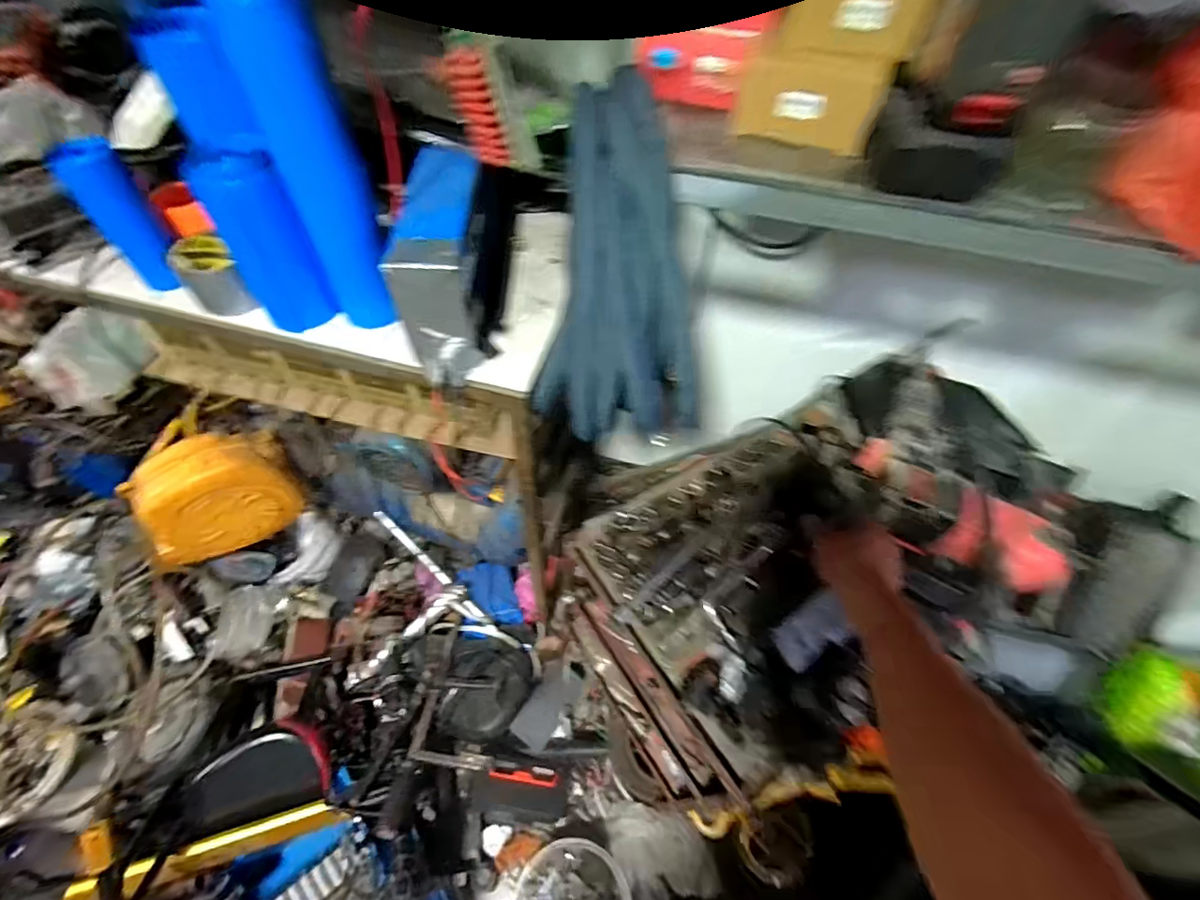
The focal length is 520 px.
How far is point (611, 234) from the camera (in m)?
0.46
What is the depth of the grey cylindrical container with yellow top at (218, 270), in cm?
62.7
